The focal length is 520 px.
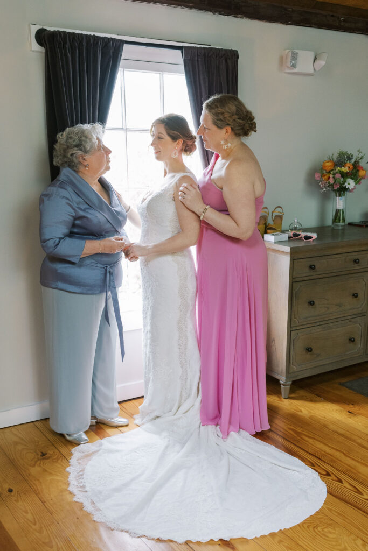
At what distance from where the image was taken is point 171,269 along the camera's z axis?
8.91 feet

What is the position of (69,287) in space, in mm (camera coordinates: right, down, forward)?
(-578, 58, 2609)

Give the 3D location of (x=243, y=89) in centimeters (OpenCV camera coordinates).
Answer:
(40, -124, 344)

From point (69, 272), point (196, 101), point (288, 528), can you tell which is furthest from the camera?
point (196, 101)

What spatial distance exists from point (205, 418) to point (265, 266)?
87cm

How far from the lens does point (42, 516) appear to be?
85.5 inches

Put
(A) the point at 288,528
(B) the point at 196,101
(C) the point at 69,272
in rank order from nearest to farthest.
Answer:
1. (A) the point at 288,528
2. (C) the point at 69,272
3. (B) the point at 196,101

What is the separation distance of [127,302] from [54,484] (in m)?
1.24

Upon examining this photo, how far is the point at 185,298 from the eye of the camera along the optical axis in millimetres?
2740

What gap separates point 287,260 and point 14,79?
1.82 metres

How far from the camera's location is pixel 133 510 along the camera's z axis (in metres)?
2.17

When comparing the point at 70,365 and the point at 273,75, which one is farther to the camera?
the point at 273,75

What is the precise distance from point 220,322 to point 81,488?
1.04 m

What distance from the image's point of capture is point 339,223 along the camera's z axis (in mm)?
3850

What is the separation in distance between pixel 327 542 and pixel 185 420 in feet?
3.12

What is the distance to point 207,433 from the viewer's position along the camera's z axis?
2.68 meters

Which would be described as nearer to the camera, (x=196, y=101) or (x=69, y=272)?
(x=69, y=272)

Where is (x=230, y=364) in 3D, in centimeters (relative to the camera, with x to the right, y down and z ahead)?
(24, 46, 268)

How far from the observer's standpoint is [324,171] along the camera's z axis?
3.77 metres

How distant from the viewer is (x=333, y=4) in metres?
3.59

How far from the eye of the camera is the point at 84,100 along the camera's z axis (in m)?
2.72

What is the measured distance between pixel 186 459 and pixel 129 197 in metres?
1.60

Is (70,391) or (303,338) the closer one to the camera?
(70,391)
